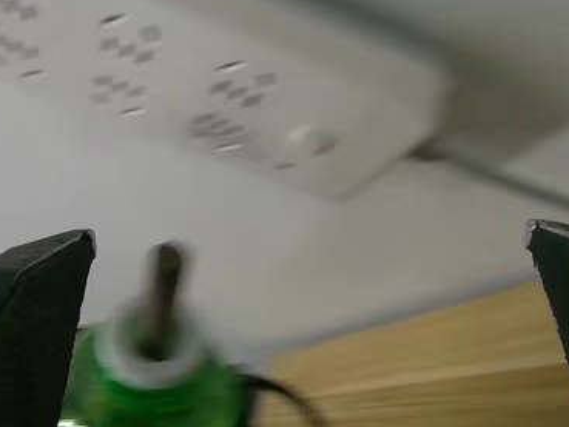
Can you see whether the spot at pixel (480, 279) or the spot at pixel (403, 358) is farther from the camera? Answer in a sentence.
Of the pair the spot at pixel (480, 279) and the spot at pixel (403, 358), the one farther out is the spot at pixel (403, 358).
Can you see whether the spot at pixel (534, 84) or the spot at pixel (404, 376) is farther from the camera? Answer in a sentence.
Of the pair the spot at pixel (534, 84) and the spot at pixel (404, 376), the one farther out is the spot at pixel (404, 376).
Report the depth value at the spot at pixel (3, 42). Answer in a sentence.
The camera sees the spot at pixel (3, 42) at a depth of 220 millimetres.
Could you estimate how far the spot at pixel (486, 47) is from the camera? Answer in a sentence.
The distance from the camera to the spot at pixel (486, 47) is 224 millimetres.
